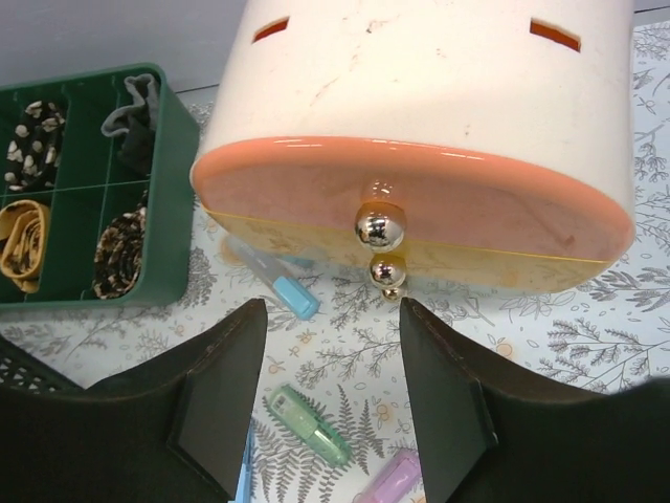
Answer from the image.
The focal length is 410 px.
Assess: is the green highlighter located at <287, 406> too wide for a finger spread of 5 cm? no
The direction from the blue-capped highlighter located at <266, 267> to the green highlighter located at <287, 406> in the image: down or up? down
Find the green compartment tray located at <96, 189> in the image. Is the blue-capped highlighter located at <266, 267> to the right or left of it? right
